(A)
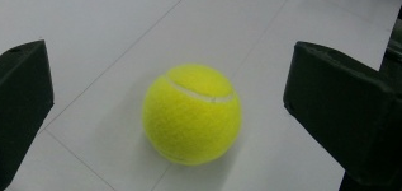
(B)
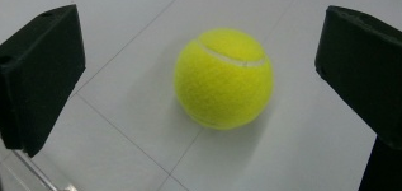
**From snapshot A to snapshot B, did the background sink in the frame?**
no

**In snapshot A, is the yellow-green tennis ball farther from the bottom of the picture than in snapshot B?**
no

